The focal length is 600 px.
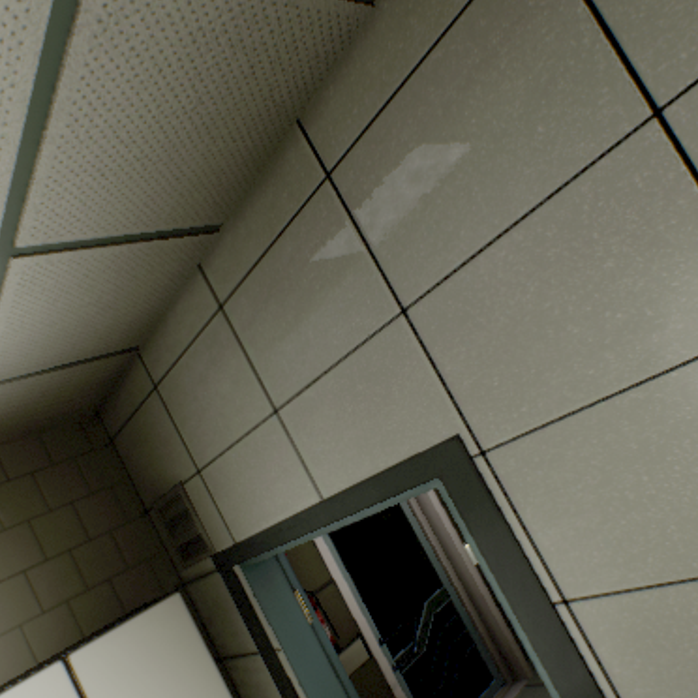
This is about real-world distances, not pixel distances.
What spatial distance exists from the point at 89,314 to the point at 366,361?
119 cm

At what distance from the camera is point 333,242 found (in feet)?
6.53

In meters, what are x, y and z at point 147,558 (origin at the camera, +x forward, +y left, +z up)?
(3.52, 1.23, -1.28)

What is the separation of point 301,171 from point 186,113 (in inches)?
17.4

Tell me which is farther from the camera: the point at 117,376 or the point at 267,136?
the point at 117,376

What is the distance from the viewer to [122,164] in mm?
1721

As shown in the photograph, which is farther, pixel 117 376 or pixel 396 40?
pixel 117 376

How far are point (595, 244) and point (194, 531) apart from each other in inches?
100

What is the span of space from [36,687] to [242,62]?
8.36 feet

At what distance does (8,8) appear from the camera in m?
1.17

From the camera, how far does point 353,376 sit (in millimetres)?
2064

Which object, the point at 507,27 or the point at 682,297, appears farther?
the point at 507,27

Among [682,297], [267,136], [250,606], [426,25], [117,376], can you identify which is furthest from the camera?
[117,376]

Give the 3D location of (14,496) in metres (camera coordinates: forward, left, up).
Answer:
(3.27, 1.88, -0.84)

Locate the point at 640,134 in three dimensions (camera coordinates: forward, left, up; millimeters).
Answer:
(1323, -610, 440)

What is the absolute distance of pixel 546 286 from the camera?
1.53 m

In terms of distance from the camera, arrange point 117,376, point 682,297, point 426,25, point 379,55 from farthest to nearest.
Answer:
point 117,376
point 379,55
point 426,25
point 682,297

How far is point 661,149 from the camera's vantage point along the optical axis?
1.30m

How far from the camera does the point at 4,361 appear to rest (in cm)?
241

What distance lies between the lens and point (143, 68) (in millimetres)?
1460

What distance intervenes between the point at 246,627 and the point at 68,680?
89 centimetres

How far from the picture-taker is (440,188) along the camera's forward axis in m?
1.68

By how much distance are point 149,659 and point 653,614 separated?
2.26m
